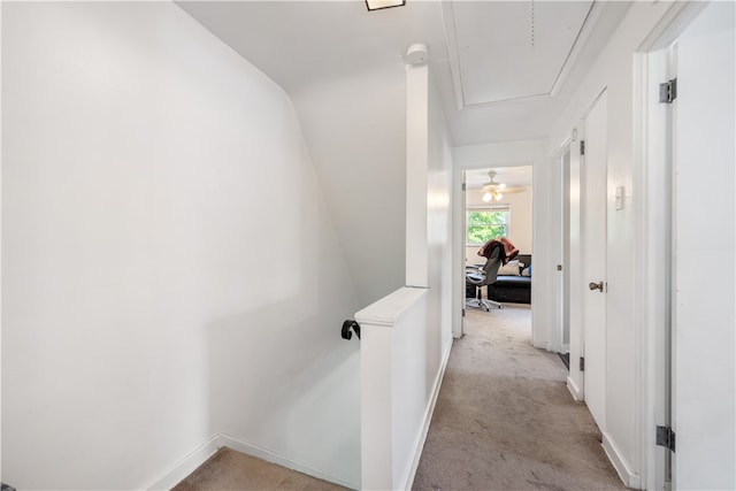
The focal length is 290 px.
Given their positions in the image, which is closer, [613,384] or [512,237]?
[613,384]

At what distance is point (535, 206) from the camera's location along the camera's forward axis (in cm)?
324

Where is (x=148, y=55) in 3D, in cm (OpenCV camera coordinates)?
(-101, -87, 132)

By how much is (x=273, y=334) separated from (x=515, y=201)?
6.69m

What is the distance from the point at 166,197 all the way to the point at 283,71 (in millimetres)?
1183

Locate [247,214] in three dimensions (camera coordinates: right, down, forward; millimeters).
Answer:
(-782, -202, 1859)

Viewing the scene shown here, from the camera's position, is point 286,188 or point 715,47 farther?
point 286,188

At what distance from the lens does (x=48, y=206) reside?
1.02m

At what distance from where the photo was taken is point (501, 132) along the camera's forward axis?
304 centimetres

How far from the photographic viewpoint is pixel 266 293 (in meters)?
2.01

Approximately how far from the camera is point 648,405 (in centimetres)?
130

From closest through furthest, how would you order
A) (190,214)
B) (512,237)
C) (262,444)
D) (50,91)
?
(50,91) < (190,214) < (262,444) < (512,237)

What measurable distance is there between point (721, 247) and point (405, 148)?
1.76 metres

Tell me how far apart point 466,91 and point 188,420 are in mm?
2747

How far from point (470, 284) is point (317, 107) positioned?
15.2ft

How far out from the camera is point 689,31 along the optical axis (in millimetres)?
1190

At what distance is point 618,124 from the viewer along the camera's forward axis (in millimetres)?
1492

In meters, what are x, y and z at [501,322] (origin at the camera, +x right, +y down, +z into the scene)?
(1.97, 1.13, 4.21)

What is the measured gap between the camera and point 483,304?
5.07m

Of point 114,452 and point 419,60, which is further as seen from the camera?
point 419,60

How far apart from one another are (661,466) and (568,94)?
2370 millimetres

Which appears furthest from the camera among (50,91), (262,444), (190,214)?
(262,444)

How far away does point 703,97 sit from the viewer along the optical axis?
1.20m
